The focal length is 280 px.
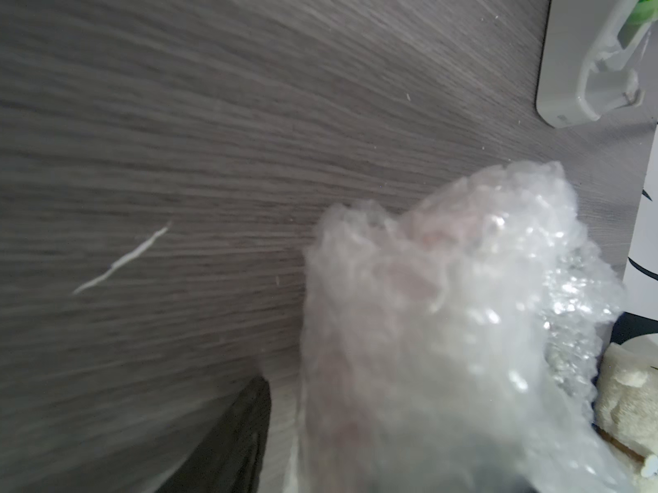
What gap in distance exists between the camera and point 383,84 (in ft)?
0.33

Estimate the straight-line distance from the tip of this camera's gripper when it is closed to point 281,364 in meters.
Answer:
0.02

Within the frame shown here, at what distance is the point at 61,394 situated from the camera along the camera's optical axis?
2.62 inches

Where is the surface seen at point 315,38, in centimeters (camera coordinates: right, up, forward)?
(-0.4, 6.0, 8.4)

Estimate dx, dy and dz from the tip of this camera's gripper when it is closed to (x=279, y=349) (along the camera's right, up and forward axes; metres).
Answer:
(-0.020, 0.014, 0.001)

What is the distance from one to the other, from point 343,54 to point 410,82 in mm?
33

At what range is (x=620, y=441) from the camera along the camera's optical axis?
413 millimetres

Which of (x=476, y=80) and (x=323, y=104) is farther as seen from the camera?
(x=476, y=80)

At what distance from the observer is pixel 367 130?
0.329 ft

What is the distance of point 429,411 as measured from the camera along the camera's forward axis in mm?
59

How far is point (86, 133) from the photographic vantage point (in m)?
0.06

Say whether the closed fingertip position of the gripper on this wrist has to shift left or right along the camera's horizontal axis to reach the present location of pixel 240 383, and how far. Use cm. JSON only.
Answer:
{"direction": "left", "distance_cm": 3.1}

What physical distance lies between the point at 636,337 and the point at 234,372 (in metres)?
0.72

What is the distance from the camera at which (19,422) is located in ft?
0.21

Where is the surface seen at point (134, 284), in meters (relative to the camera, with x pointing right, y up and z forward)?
(-0.049, -0.009, 0.070)

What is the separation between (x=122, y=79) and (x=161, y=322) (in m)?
0.06

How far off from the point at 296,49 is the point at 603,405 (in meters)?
0.63

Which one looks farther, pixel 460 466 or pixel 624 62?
pixel 624 62

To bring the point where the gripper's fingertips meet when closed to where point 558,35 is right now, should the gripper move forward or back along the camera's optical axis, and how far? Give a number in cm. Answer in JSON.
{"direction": "forward", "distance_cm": 6.6}

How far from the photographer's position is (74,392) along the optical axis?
6.8cm

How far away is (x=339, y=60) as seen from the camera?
0.294ft

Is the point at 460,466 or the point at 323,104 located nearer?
the point at 460,466

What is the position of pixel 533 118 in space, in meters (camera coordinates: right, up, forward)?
(0.135, 0.079, 0.176)

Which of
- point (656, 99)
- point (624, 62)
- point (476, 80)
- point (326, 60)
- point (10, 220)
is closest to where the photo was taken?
point (10, 220)

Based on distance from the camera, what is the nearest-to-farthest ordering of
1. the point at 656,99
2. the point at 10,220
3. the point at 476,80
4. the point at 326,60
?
the point at 10,220, the point at 326,60, the point at 476,80, the point at 656,99

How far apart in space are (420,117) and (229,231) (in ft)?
0.29

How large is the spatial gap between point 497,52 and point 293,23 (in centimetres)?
12.0
